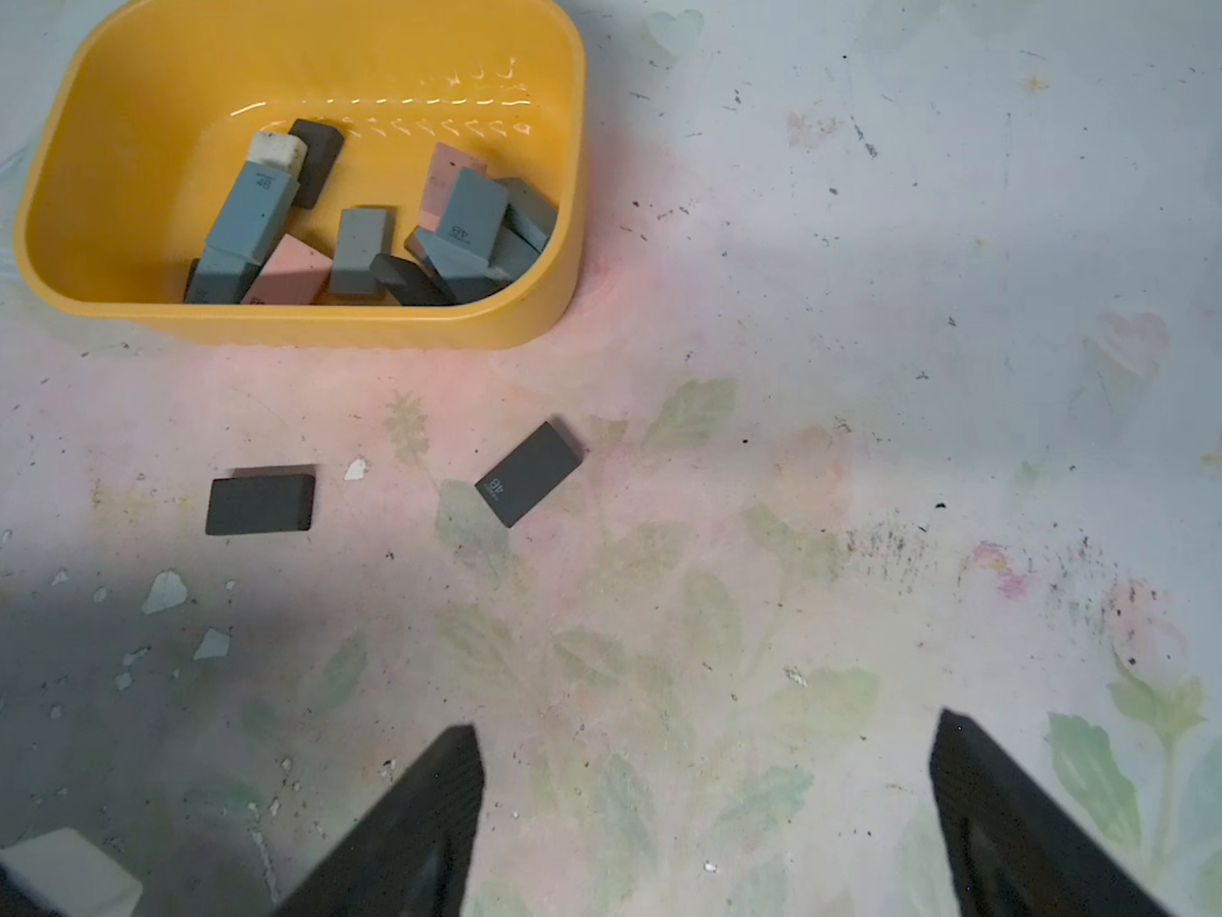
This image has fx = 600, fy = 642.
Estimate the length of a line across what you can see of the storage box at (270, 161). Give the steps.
Actual size ≈ 24.7 cm
Edge pixels: (36, 158), (589, 166)
Apparent size = √((589 - 36)² + (166 - 158)²) = 553 px
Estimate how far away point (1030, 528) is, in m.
0.280
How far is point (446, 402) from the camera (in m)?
0.305
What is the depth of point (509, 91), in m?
0.339
